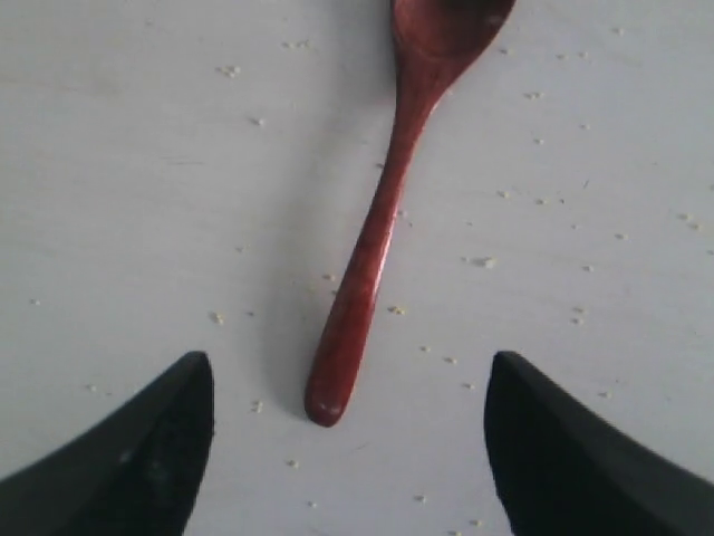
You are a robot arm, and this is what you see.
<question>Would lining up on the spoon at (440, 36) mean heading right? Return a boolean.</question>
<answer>True</answer>
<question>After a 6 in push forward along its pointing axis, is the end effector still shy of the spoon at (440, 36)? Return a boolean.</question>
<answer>False</answer>
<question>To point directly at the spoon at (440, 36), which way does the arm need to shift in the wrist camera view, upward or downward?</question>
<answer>Up</answer>
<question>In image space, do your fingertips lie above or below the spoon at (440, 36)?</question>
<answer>Below</answer>
